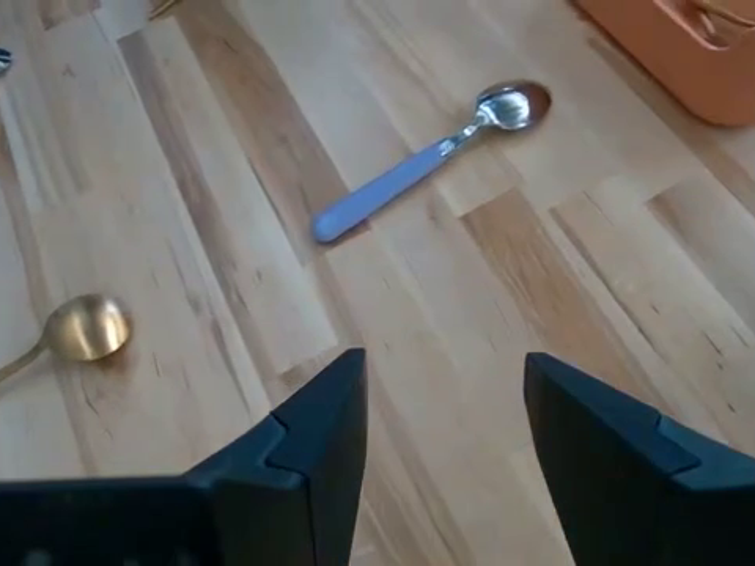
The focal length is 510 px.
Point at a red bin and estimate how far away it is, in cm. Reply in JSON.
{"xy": [749, 57], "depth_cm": 23.3}
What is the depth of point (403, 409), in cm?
24.4
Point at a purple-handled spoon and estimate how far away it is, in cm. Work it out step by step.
Position in the image: (417, 165)
Endpoints: (311, 225), (544, 87)
Apparent size = √((544 − 311)² + (225 − 87)²) = 271 px
Actual size ≈ 16.4 cm
Depth = focal length × actual size ÷ apparent size = 510 × 16.4 ÷ 271 = 30.9 cm
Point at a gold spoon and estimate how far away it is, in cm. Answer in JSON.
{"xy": [84, 332], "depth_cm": 26.8}
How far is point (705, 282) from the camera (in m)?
0.255
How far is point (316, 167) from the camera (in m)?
0.301
